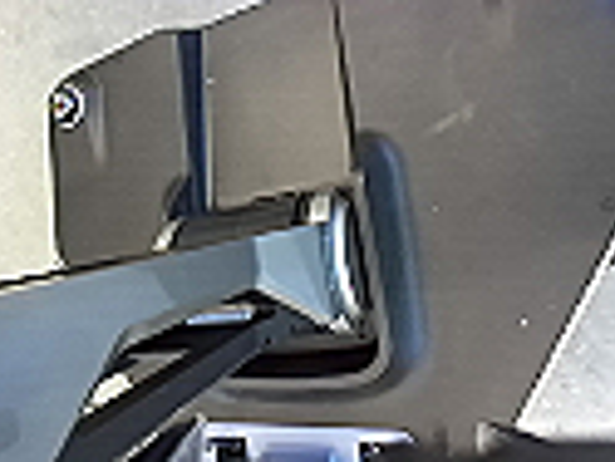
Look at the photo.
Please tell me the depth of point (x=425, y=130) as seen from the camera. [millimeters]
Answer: Approximately 390 millimeters.
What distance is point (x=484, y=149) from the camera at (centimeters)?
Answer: Approximately 37.5 centimeters.
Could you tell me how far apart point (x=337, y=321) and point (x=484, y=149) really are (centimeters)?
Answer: Approximately 18.7 centimeters.
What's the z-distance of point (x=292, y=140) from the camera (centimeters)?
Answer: Approximately 48.6 centimeters.
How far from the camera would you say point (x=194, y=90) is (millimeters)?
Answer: Approximately 518 millimeters.
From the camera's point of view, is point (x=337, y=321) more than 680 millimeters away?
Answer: No.
